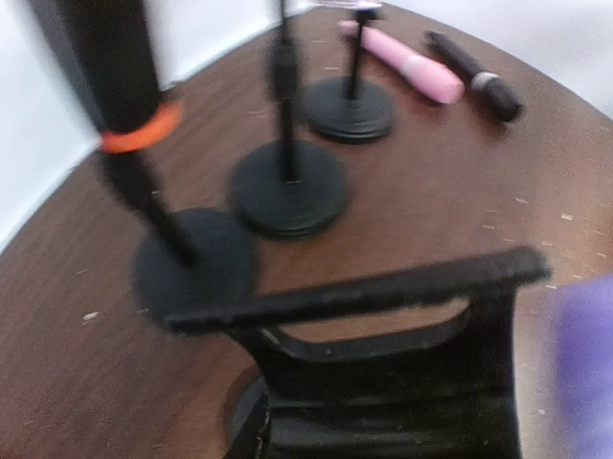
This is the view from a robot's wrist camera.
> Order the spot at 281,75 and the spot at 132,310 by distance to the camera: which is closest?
The spot at 281,75.
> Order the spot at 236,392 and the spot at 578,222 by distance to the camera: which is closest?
The spot at 236,392.
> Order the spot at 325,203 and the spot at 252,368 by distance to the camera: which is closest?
The spot at 252,368.
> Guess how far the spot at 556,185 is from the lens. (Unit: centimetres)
That's 32.0 cm.
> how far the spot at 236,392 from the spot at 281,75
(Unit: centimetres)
Best guess: 21.9 cm.
